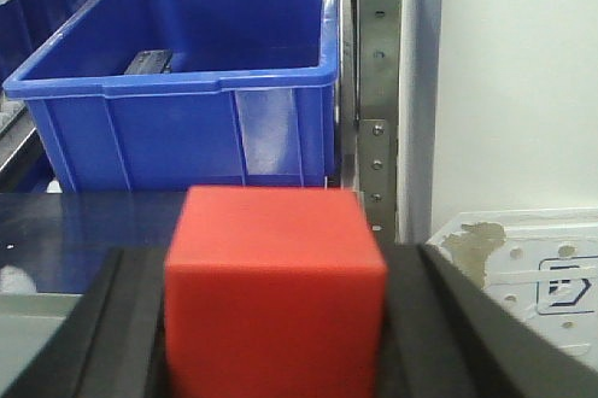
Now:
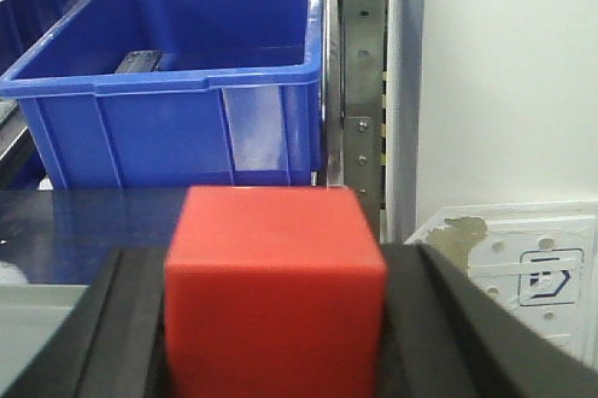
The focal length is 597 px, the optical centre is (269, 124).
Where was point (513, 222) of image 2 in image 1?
[531, 228]
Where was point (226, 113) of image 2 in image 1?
[238, 116]
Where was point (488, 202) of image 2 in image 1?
[506, 207]
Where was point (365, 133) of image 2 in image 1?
[381, 136]
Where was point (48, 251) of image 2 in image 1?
[56, 257]
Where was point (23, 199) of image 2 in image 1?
[31, 202]
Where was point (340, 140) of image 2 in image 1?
[355, 144]
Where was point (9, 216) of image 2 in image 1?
[16, 219]
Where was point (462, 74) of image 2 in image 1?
[480, 76]
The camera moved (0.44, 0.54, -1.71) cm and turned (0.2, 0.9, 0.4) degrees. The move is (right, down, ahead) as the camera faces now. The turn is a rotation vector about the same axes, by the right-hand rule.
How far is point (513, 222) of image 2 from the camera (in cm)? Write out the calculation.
In image 1: (531, 228)
Lens distortion: small
With the camera's turn undone = (531, 228) rotated by (-0.2, -0.9, -0.4) degrees = (521, 228)
Disparity in x = 521 - 513 = 8 px, too small to triangulate
Estimated depth ≈ 85.2 cm
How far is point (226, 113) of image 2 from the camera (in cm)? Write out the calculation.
In image 1: (238, 116)
Lens distortion: small
With the camera's turn undone = (238, 116) rotated by (-0.2, -0.9, -0.4) degrees = (229, 118)
Disparity in y = 118 - 113 = 5 px, too small to triangulate
Estimated depth ≈ 63.0 cm
